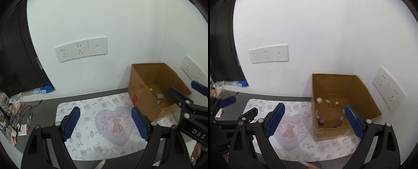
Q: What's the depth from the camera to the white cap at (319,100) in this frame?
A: It's roughly 51.6 cm from the lens.
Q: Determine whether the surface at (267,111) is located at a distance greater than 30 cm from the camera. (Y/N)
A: Y
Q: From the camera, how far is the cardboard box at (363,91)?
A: Looks like 37.1 cm.
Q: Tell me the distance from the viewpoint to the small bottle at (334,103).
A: It's 50.4 cm away.
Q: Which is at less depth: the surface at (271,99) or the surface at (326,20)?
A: The surface at (326,20) is in front.
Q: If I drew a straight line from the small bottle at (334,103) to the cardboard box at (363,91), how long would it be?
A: Close to 21.0 cm.
